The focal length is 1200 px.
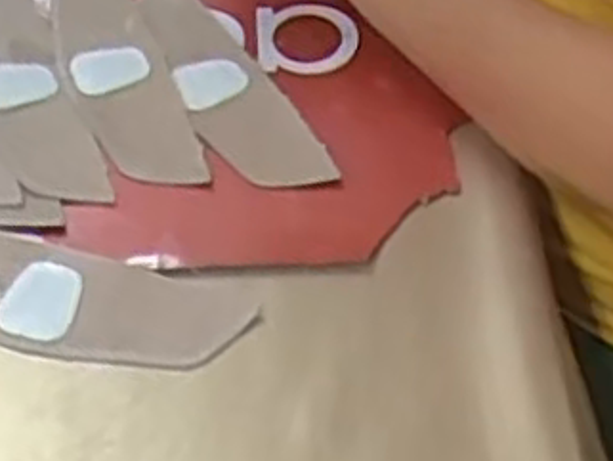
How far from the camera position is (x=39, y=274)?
521 mm

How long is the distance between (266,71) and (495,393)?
8.60 inches

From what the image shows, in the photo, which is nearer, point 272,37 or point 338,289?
point 338,289

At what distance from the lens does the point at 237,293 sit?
51.8 cm

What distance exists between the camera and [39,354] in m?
0.499

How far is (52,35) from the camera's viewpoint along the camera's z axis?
2.046 ft

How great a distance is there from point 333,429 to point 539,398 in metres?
0.086

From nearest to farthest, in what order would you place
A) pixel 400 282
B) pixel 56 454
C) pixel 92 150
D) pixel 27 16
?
pixel 56 454, pixel 400 282, pixel 92 150, pixel 27 16

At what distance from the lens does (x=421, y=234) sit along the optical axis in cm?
54.2

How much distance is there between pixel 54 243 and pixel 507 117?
208 mm

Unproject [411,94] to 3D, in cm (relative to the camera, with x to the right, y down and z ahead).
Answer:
(5.2, -6.8, 60.3)

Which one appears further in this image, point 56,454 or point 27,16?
point 27,16

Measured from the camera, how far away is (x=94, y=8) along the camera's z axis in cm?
64.0

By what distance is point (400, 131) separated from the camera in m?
0.589

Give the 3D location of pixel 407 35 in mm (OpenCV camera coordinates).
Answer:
(47, -91, 565)

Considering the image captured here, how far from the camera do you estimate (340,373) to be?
19.38 inches

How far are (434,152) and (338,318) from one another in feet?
0.374

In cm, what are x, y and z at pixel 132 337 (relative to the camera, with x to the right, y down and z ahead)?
(-7.3, 4.5, 50.2)

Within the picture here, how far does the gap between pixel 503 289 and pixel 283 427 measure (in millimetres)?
118

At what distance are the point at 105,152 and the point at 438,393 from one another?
201mm

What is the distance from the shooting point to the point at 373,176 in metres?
0.568

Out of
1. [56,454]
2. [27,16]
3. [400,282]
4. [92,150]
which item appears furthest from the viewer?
[27,16]
